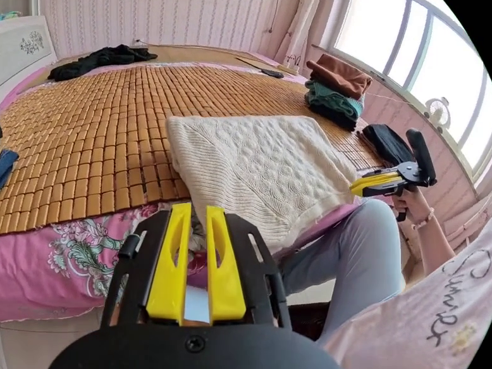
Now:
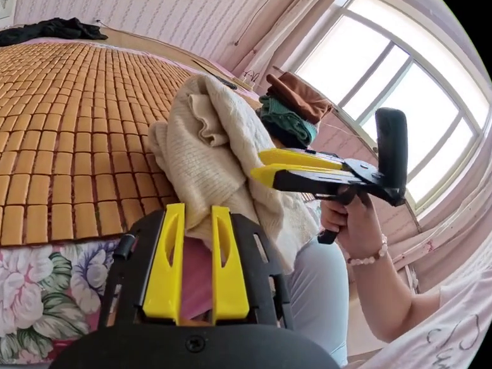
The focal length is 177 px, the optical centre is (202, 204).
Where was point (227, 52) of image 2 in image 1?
[264, 41]
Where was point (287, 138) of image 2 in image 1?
[336, 117]
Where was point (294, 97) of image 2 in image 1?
[334, 77]
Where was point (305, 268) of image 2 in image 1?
[360, 225]
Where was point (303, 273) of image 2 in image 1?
[359, 230]
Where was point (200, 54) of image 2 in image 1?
[240, 48]
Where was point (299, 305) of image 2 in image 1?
[356, 257]
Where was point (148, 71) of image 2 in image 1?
[207, 81]
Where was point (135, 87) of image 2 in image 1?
[204, 97]
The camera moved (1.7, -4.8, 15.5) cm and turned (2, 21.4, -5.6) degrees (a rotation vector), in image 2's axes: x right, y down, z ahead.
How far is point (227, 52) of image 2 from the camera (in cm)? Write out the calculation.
Same point in image 1: (264, 41)
Lens distortion: too large to triangulate
Estimated depth ≈ 191.6 cm
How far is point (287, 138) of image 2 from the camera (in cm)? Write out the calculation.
Same point in image 1: (336, 117)
Lens distortion: too large to triangulate
Estimated depth ≈ 75.8 cm
